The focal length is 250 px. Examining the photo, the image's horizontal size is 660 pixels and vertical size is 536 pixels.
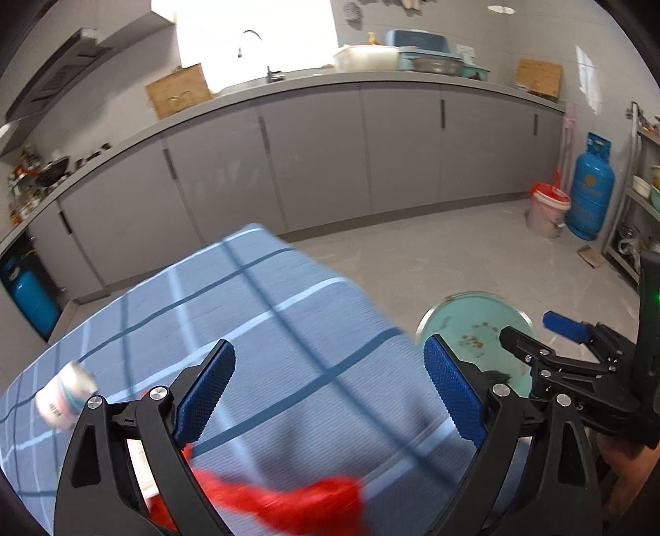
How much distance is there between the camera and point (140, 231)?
102.3 cm

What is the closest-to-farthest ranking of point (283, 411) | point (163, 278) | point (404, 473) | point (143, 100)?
point (404, 473), point (283, 411), point (163, 278), point (143, 100)

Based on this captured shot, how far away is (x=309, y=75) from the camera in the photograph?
1.183 metres

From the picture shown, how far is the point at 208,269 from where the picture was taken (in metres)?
0.368

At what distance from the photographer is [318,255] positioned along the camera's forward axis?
3.900 feet

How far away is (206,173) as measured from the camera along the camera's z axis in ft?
3.140

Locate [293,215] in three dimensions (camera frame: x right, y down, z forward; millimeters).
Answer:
(-157, -260, 1180)

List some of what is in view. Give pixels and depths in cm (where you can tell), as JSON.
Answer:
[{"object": "small white cup", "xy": [62, 397]}, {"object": "teal bin", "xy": [466, 326], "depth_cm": 41.7}, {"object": "red wrapper", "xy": [289, 501]}, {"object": "blue checked cloth", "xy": [255, 330], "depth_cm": 26.9}, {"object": "blue gas cylinder", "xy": [590, 185]}, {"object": "red bag", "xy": [543, 188]}]

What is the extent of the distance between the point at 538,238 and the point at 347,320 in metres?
1.424

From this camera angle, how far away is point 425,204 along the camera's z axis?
127.4 cm

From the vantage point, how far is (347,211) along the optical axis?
1.219 meters

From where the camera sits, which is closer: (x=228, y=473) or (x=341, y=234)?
(x=228, y=473)

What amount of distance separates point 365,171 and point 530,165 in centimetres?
123.3

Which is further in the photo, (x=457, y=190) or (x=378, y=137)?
(x=457, y=190)

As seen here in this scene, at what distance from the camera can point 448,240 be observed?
3.747 feet

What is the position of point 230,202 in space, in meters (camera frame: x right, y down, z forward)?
(-0.437, -0.310, 1.065)

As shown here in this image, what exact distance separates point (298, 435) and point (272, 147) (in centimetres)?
103.1

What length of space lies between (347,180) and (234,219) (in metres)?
0.552
